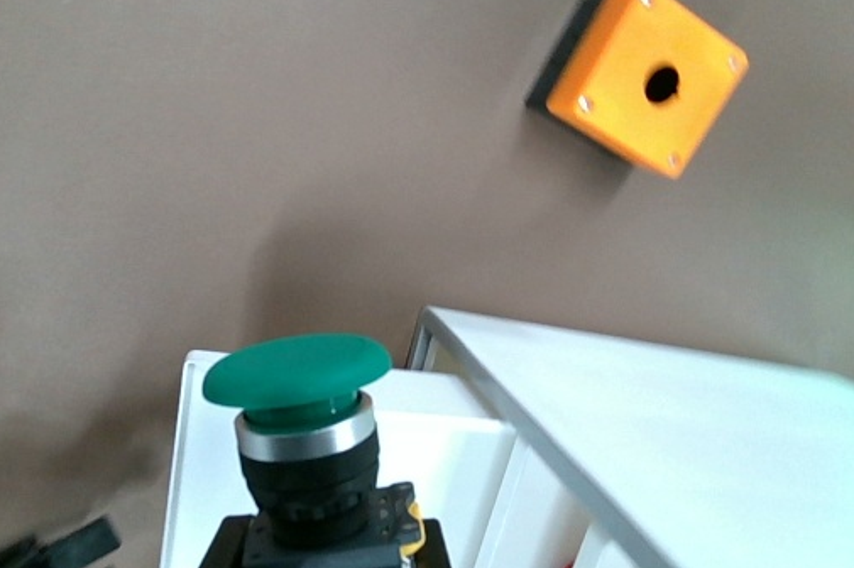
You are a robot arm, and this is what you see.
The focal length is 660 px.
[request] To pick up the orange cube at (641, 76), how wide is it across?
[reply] about 10.2 centimetres
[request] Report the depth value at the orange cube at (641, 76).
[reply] about 34.0 centimetres
